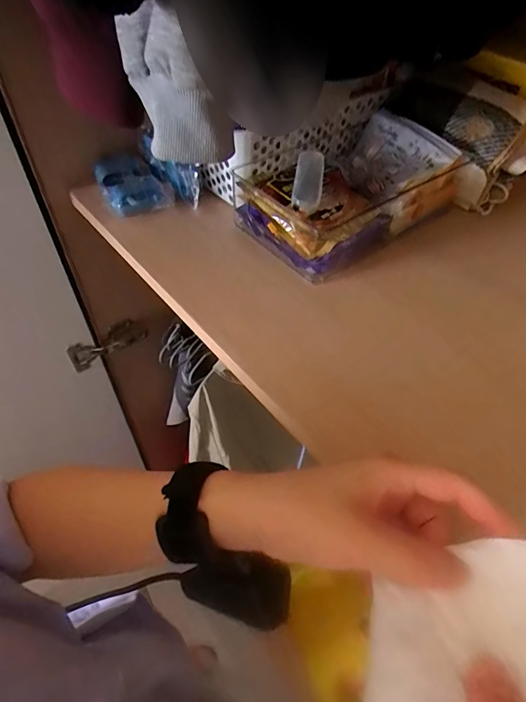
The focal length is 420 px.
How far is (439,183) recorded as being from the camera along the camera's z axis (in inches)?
17.99

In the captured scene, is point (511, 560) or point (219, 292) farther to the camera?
point (219, 292)

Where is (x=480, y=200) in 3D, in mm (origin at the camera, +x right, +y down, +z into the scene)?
(257, -178, 497)

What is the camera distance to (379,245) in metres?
0.43

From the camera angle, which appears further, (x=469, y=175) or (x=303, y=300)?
(x=469, y=175)

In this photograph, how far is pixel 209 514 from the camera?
22.6 cm

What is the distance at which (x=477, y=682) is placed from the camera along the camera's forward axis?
179 millimetres

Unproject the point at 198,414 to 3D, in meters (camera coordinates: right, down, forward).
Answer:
(-0.107, 0.106, 0.703)

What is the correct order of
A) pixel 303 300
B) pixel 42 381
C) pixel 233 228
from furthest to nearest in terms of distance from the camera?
1. pixel 42 381
2. pixel 233 228
3. pixel 303 300

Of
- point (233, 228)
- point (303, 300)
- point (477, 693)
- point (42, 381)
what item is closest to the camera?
point (477, 693)

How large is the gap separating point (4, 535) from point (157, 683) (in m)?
0.19

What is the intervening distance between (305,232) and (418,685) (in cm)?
33.5

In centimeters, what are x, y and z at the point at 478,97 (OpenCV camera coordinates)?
(23.5, -27.5, 45.8)

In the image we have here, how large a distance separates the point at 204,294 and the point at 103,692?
33.8 cm

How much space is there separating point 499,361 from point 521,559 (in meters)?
0.31

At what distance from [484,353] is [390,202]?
0.621ft

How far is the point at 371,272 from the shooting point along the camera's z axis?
42.6 cm

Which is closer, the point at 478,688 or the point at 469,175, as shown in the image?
the point at 478,688

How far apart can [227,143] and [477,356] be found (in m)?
0.33

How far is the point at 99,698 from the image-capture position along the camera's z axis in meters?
0.23

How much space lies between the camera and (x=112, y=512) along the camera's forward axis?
28.3cm

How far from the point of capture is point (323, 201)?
41.0cm

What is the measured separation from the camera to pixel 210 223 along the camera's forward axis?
471 mm
